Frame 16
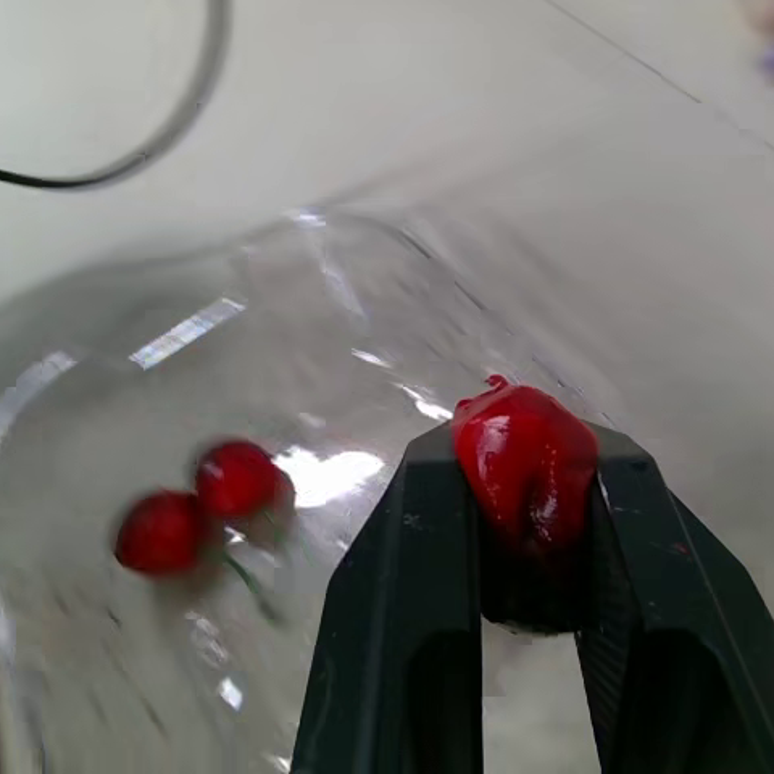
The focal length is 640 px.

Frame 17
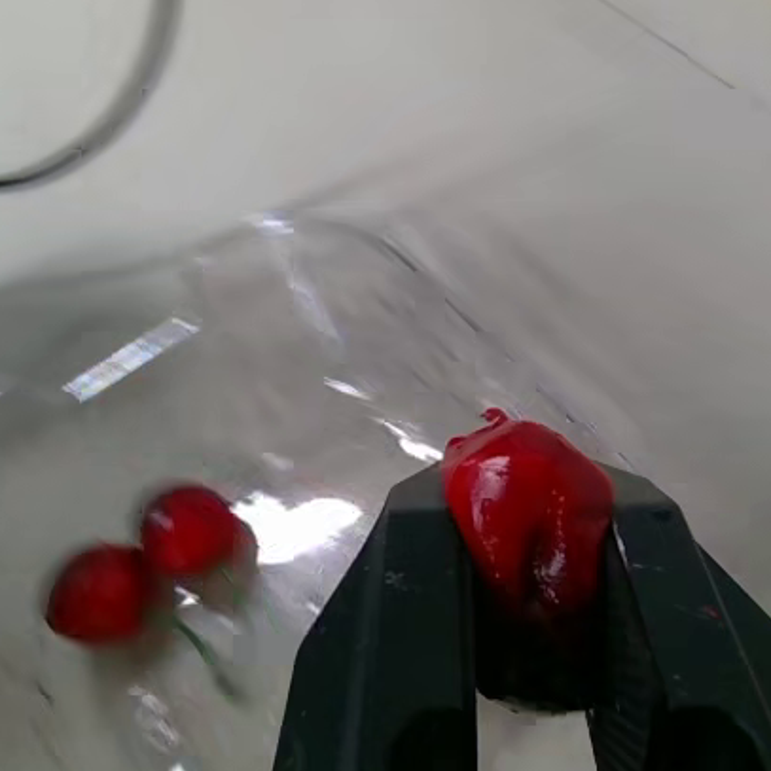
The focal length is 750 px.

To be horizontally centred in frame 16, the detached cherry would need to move right.
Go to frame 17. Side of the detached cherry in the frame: left.
